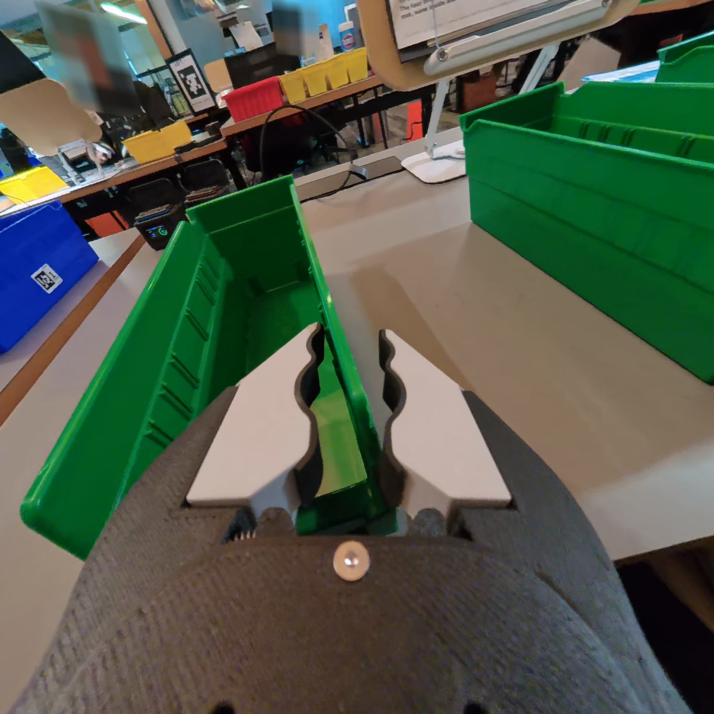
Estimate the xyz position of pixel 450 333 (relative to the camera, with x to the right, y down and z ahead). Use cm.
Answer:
(7.5, -1.9, 23.8)

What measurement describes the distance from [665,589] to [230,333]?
1.390 ft

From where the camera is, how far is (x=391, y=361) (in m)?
0.112

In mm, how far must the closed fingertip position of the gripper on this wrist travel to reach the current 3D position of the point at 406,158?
557

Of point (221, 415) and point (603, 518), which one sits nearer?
point (221, 415)

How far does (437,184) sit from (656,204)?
35.5 cm

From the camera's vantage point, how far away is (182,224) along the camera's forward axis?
24.9cm

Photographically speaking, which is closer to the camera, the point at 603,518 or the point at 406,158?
the point at 603,518

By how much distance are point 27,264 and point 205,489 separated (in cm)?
57.7

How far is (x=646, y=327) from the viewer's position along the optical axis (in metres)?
0.186

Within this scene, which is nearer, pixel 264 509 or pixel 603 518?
pixel 264 509

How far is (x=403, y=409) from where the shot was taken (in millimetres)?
87

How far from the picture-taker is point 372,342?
0.824 ft

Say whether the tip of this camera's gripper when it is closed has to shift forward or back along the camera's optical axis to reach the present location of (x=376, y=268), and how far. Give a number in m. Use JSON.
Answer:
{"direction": "forward", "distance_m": 0.177}

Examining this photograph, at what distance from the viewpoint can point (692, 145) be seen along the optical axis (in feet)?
0.675

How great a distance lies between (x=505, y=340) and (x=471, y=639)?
0.680 feet

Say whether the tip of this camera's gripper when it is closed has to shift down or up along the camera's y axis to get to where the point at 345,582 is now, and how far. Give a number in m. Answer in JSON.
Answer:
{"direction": "down", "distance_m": 0.051}

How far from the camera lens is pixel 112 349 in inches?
5.57

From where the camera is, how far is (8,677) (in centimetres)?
14.6

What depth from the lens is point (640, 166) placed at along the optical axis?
15.3cm

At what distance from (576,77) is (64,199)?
3.175 m

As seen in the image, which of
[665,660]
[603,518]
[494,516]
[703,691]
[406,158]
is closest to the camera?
[494,516]

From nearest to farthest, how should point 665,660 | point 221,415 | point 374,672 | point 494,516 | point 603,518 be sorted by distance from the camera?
point 374,672 < point 494,516 < point 221,415 < point 603,518 < point 665,660

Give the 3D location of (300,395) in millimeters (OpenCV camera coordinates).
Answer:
(-17, 12, 91)

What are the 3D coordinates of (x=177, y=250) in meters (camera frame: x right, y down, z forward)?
(-0.134, -0.079, 0.224)

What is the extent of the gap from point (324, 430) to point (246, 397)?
0.378 feet

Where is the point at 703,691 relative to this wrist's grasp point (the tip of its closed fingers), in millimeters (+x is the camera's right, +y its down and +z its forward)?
(228, 234, 44)
